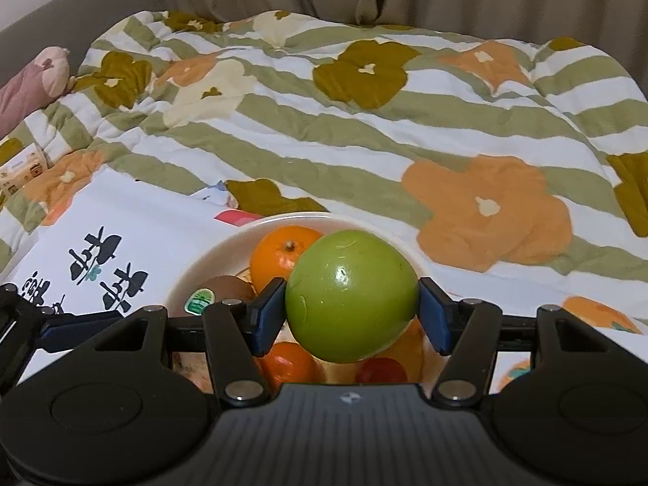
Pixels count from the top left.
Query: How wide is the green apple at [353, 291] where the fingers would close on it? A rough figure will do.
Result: 5 cm
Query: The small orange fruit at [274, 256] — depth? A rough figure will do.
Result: 23 cm
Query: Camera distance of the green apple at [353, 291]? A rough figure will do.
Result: 12 cm
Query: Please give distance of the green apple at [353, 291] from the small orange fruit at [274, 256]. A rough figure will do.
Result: 12 cm
